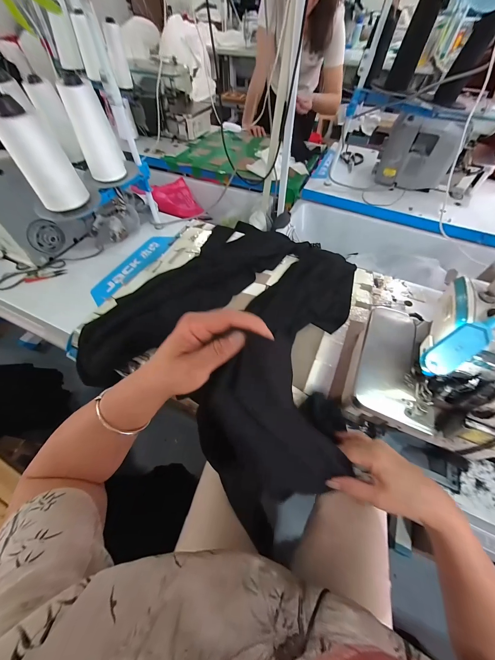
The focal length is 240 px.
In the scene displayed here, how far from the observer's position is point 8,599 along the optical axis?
161mm

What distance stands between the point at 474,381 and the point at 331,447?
0.21 metres

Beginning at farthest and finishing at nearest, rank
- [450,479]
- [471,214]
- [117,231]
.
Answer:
[471,214]
[117,231]
[450,479]

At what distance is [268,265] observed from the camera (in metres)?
0.67

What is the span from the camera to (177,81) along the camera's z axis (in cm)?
101.2

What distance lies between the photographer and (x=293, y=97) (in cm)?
60.2

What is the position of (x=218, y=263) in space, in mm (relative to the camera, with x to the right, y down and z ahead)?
(-81, -187, 675)

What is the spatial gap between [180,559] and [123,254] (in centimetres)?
74.1

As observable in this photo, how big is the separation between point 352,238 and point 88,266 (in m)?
0.92

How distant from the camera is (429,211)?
0.84m

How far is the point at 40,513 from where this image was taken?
0.22m

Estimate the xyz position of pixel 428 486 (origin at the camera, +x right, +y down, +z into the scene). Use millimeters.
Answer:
(210, 182, 278)

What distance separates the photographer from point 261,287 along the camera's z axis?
63.2 cm

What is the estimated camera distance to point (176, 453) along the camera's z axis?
3.728 ft

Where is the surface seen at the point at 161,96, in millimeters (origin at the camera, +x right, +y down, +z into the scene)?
(-376, -1015, 1040)

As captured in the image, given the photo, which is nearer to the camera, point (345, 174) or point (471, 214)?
point (471, 214)

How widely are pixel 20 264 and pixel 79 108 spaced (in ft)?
1.52

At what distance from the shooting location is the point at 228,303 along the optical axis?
59.8cm

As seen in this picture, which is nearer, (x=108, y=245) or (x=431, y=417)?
(x=431, y=417)

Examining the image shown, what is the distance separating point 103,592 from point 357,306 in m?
0.62

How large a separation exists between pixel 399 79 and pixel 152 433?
1.54m

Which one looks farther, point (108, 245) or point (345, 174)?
point (345, 174)

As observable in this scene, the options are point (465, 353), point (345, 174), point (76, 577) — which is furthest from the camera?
point (345, 174)
